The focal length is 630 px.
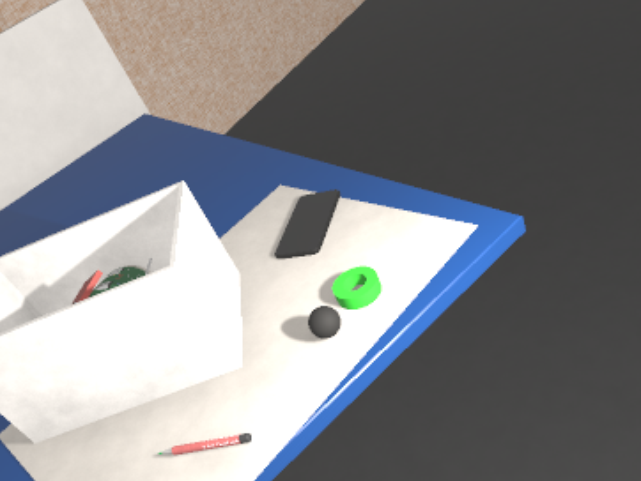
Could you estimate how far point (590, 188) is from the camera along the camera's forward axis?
223.8 cm

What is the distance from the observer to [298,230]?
3.157 feet

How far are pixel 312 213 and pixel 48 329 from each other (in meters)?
0.43

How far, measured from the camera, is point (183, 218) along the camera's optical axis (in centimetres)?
78.5

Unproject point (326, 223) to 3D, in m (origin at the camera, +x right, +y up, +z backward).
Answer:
(0.009, 0.024, -0.949)

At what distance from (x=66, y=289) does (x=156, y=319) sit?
0.27 metres

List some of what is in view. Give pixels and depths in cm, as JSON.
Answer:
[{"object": "phone", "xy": [308, 225], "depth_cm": 96.3}, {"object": "pen", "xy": [208, 444], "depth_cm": 68.2}]

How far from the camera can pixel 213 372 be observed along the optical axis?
0.78 m

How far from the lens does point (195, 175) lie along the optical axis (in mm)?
1282

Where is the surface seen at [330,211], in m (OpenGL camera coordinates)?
(0.015, 0.044, -0.972)

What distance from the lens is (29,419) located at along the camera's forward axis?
0.79 meters

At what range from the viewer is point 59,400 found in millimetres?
773

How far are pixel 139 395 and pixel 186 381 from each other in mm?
64

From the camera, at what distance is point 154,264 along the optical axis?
91.1 cm
